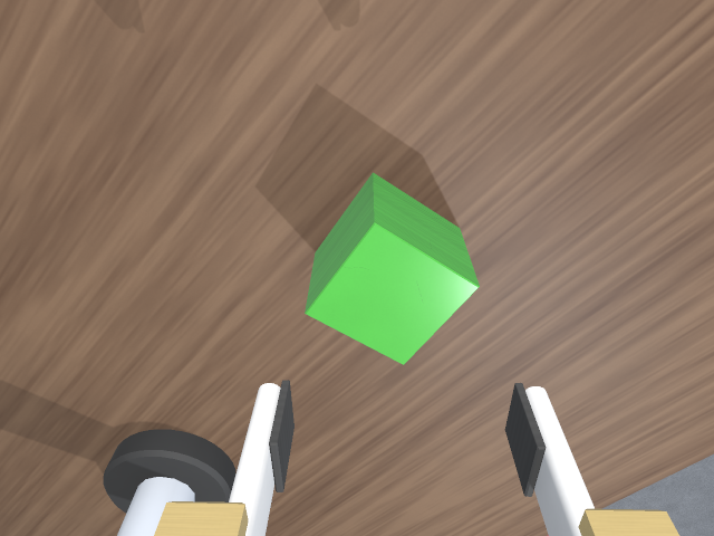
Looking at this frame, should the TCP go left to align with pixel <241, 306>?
Yes
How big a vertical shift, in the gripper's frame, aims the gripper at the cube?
0.5 centimetres up
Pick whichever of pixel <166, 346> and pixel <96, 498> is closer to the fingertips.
Pixel <166, 346>
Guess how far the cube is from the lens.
About 20.8 centimetres
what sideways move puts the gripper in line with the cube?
0.1 centimetres left
